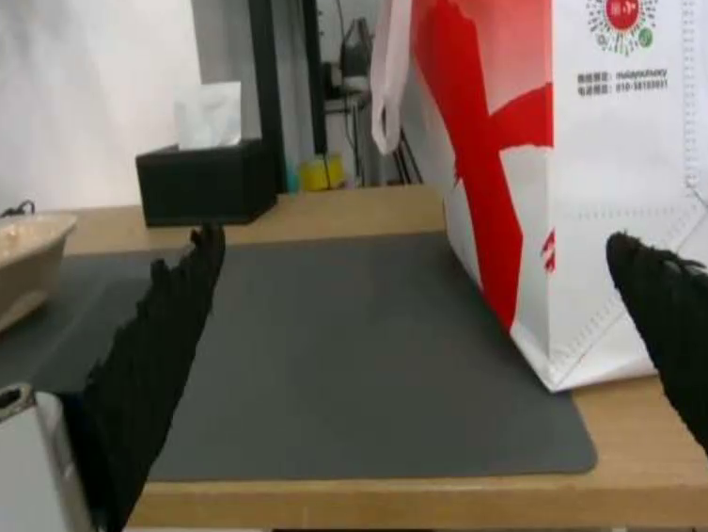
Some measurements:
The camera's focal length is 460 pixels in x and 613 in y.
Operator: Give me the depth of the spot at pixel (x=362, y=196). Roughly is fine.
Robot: 866 millimeters
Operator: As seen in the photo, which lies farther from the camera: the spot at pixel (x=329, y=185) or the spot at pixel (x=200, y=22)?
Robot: The spot at pixel (x=329, y=185)
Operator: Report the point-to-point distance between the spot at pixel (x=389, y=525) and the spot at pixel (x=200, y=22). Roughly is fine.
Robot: 851 millimeters
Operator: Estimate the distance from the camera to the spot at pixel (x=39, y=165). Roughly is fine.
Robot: 1005 millimeters
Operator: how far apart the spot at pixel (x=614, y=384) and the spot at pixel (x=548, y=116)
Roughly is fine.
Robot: 161 millimeters
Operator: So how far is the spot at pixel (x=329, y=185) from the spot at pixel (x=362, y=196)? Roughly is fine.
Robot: 287 millimeters
